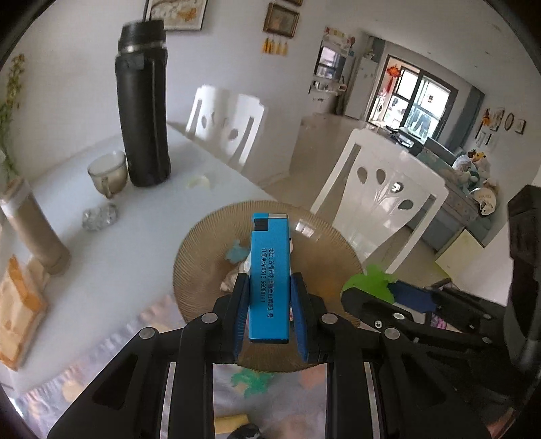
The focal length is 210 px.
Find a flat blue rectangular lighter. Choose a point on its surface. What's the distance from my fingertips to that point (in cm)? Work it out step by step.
Where the fingertips would meet: pixel (268, 280), depth ≈ 13.1 cm
Flat blue rectangular lighter: pixel (269, 277), depth ≈ 10.5 cm
Ahead = object depth − fingertip depth = 10.5 − 13.1 = -2.6 cm
Right of the fingertips ≈ 0.1 cm
Down from the fingertips ≈ -0.8 cm
Distance = √(ahead² + right² + down²) = √((-2.6)² + 0.1² + (-0.8)²) = 2.7 cm
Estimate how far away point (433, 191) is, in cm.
46.9
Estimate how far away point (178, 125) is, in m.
0.826
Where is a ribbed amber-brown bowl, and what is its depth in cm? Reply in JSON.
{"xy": [200, 243], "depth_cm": 28.9}
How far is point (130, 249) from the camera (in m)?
0.318
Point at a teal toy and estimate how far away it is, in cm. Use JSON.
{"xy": [252, 380], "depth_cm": 20.7}
